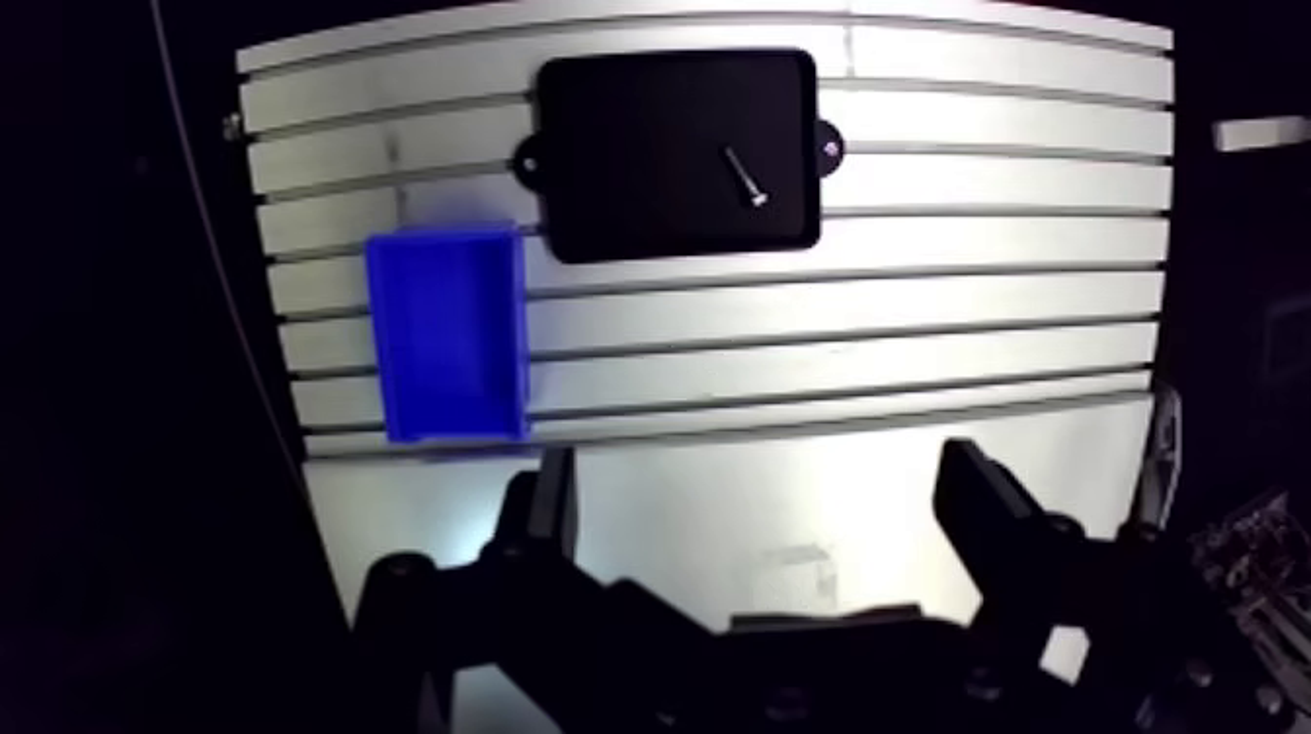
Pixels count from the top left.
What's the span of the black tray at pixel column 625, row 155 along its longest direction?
Around 24.4 cm
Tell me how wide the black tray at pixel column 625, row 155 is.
Around 15.0 cm
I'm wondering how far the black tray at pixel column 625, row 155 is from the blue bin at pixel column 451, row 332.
Around 19.0 cm
